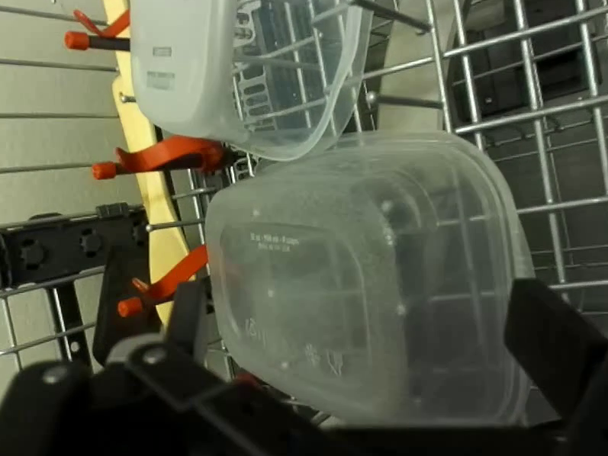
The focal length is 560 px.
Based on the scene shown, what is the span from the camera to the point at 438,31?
304 millimetres

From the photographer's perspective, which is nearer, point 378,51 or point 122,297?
point 378,51

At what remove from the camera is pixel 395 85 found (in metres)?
0.355

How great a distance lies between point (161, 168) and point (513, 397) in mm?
249

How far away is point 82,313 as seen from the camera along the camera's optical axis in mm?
458

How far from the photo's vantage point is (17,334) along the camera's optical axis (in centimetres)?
50.9

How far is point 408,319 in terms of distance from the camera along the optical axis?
0.234 meters

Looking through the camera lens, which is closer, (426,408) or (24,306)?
(426,408)

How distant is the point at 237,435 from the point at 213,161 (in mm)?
329

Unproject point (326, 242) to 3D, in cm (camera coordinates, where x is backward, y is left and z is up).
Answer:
(-25.6, -1.0, -0.7)

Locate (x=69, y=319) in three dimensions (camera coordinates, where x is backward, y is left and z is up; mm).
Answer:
(-432, 188, -73)

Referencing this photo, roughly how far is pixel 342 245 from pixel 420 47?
15.5cm

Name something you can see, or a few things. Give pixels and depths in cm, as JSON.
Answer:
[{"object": "wooden stick", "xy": [152, 193], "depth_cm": 45.1}]

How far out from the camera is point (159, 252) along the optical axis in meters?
0.448

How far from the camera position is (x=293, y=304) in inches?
11.19

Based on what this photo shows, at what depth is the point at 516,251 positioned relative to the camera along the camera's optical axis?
0.774 feet

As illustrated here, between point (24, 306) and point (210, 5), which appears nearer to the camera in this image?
point (210, 5)

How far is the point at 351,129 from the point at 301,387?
16.1 centimetres
